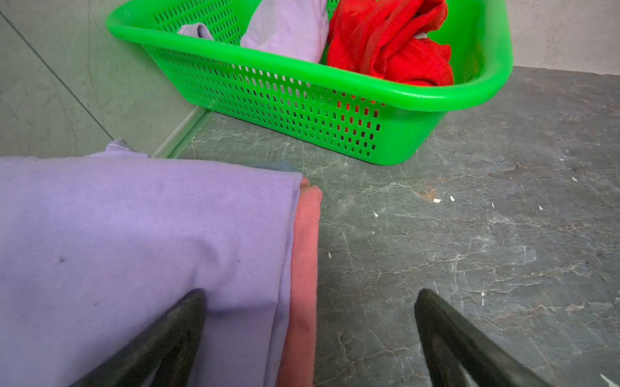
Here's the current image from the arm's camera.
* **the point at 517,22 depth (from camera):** 33.7 cm
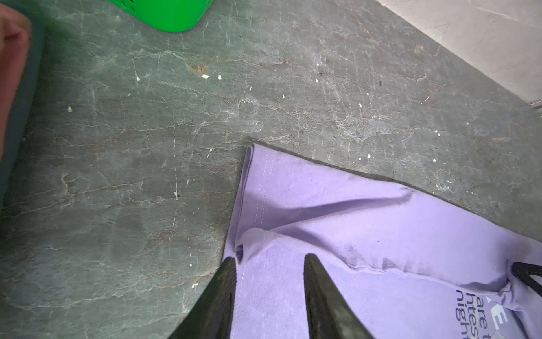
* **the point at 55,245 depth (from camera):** 12.7 cm
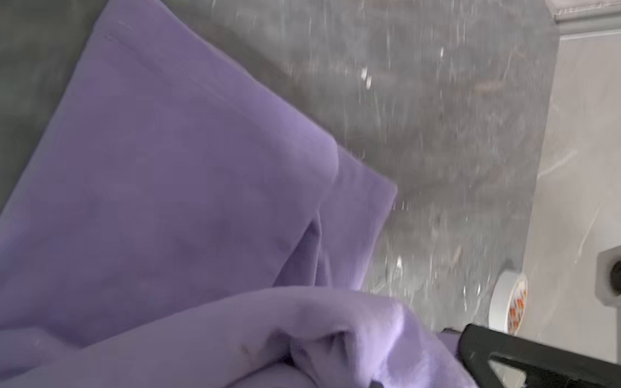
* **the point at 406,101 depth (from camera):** 28.9 cm
